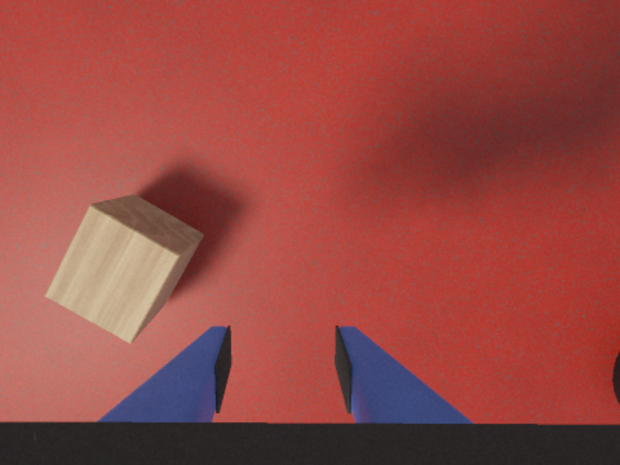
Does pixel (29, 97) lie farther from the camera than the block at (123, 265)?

yes

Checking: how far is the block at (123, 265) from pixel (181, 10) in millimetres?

159 millimeters

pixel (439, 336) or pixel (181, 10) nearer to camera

pixel (181, 10)

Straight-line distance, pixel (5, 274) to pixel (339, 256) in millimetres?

231 millimeters

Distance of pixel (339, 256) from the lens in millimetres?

287 millimeters

